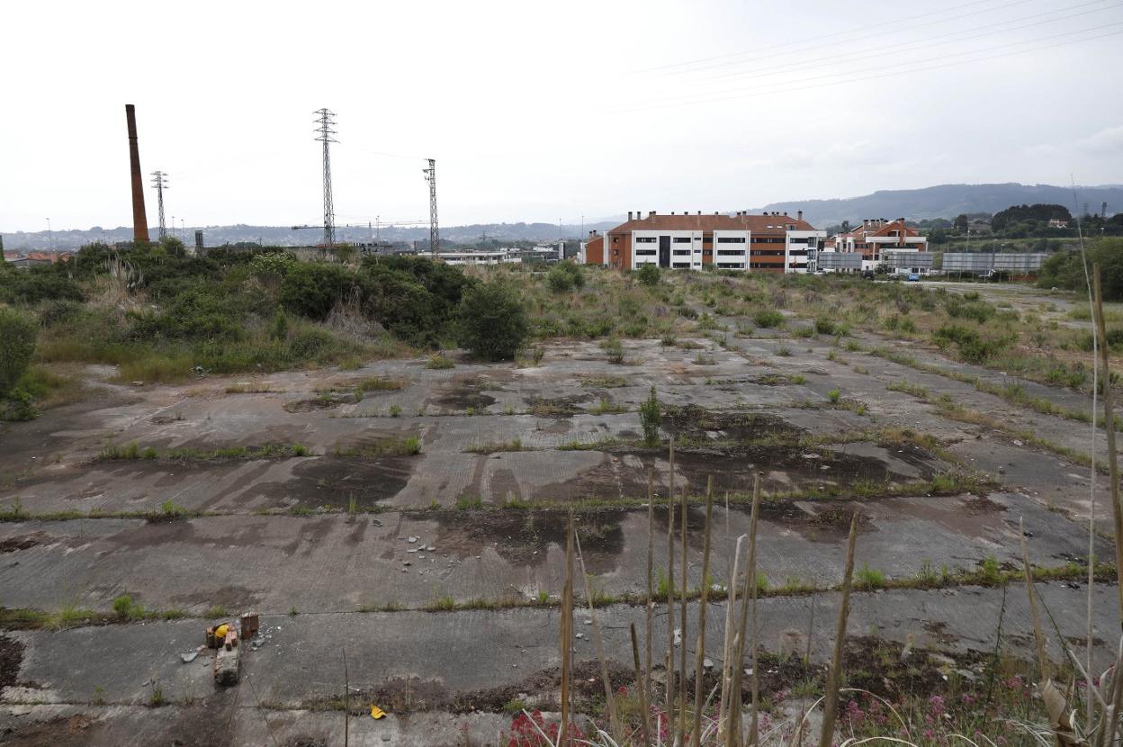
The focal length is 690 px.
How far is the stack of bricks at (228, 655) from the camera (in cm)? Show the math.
Opposite edges: (228, 624), (225, 687)
Real span ≈ 39.4 cm
Span in the image = sqrt((228 - 225)^2 + (687 - 624)^2) = 63 px
Depth = focal length * real span / span in the image = 690 * 39.4 / 63 = 431.5 cm
